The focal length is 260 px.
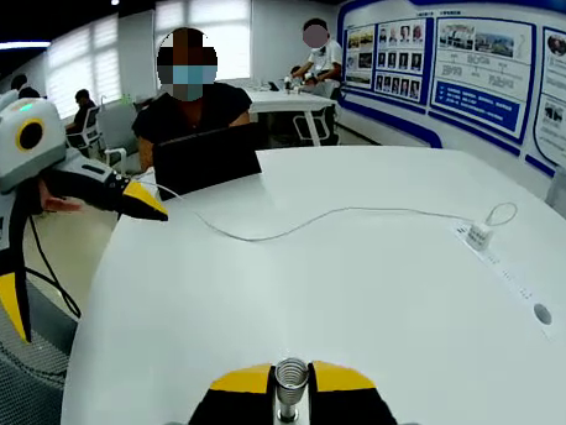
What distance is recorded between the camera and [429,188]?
527 millimetres

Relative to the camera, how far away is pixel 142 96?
3654 mm

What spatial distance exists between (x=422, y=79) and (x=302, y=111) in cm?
149.2

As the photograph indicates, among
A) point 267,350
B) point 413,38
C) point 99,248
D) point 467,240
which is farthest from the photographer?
point 413,38

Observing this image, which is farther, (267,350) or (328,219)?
(328,219)

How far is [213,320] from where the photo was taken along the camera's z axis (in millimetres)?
244

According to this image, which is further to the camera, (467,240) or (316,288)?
(467,240)

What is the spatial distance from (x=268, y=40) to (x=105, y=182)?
458.8 cm

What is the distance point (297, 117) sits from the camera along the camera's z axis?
2171 millimetres

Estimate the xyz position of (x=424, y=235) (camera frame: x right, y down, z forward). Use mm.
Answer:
(224, 32, 369)

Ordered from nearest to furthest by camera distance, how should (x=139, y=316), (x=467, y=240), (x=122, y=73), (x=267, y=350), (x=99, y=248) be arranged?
(x=267, y=350) < (x=139, y=316) < (x=467, y=240) < (x=99, y=248) < (x=122, y=73)

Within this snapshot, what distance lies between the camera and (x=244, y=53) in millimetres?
3769

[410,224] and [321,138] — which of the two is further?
[321,138]

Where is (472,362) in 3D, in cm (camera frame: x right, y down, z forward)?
(19.3, 14.7, 17.8)

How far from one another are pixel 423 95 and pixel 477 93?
776mm

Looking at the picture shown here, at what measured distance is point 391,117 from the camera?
10.095 ft

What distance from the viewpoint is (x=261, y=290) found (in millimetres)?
281

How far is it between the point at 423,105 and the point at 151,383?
3124mm

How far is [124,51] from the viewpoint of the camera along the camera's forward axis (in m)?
3.143

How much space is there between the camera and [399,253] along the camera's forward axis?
0.331 meters

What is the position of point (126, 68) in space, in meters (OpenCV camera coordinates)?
(-2.622, -2.503, 3.313)

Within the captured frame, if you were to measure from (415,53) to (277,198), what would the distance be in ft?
9.712

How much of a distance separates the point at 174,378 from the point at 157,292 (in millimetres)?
118
